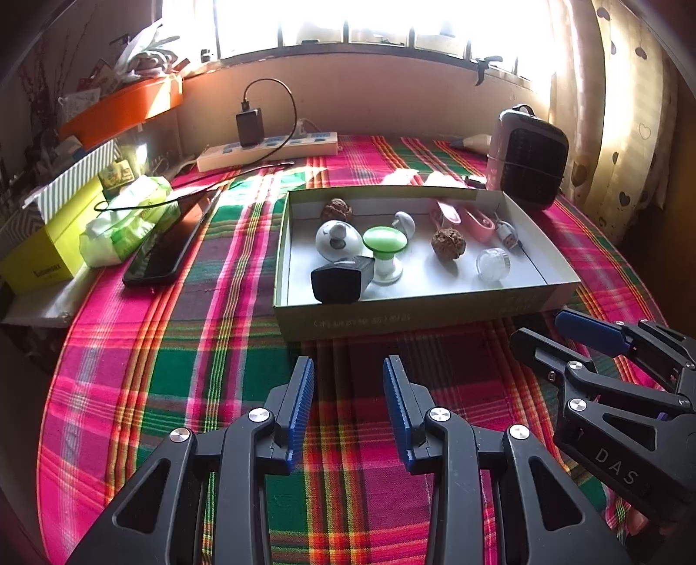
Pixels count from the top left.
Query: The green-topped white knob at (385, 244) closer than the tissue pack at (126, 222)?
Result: Yes
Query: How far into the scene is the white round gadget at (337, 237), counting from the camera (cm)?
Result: 20.8 centimetres
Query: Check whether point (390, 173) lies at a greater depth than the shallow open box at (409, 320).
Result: Yes
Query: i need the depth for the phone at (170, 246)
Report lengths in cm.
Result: 23.3 centimetres
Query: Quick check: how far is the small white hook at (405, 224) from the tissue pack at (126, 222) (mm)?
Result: 303 millimetres
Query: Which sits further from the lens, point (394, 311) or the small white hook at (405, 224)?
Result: The small white hook at (405, 224)
